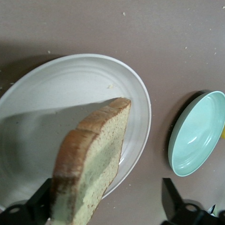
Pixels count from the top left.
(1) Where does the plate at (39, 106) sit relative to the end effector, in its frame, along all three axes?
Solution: 6.9 cm left; 6.8 cm up; 1.8 cm forward
